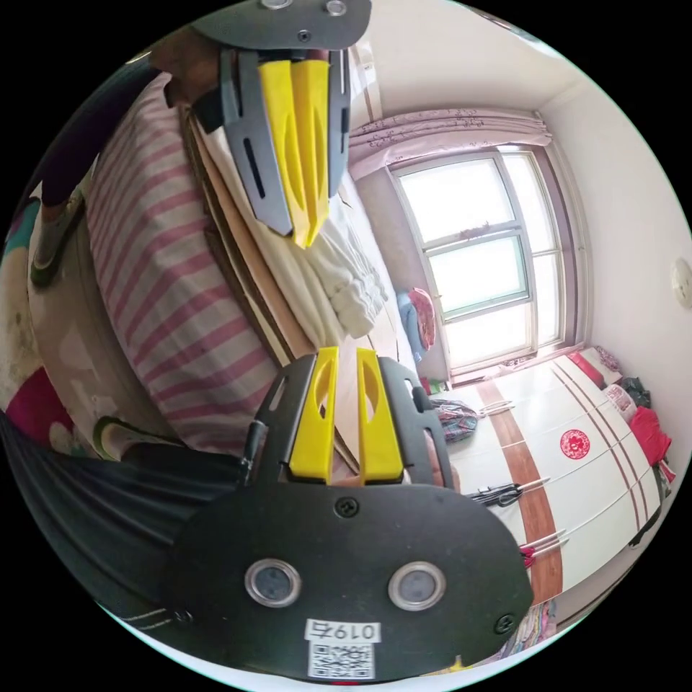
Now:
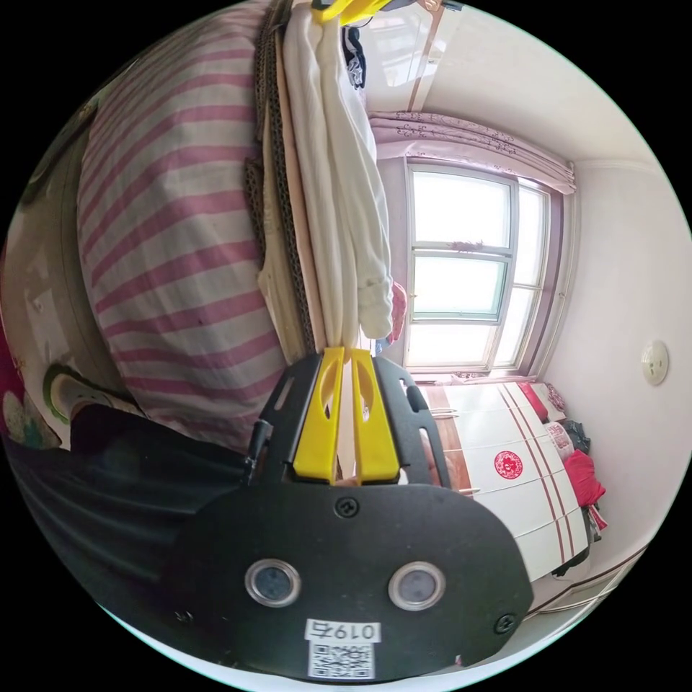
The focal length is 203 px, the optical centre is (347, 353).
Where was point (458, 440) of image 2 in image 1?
[519, 431]
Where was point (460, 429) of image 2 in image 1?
[519, 419]
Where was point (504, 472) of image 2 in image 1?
[571, 453]
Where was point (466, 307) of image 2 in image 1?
[494, 292]
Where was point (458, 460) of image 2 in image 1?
[522, 452]
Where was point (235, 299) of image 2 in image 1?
[223, 328]
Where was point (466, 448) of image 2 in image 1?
[529, 438]
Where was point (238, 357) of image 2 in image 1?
[236, 372]
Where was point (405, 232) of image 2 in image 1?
[411, 237]
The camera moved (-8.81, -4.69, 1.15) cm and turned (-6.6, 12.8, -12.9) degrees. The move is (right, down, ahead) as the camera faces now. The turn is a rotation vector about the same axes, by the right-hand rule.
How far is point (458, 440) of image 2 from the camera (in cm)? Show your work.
Same point in image 1: (519, 431)
Lens distortion: too large to triangulate
Depth ~ 215.2 cm
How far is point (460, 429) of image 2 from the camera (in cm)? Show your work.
Same point in image 1: (519, 419)
Lens distortion: too large to triangulate
Depth ~ 229.4 cm
